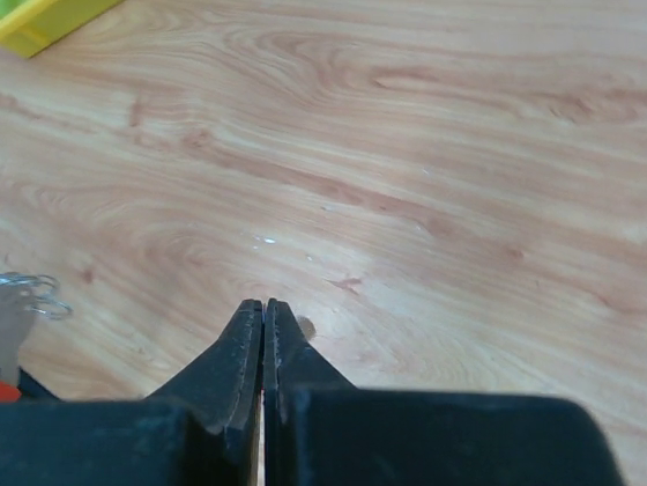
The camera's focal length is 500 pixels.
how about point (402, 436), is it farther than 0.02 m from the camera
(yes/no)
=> Yes
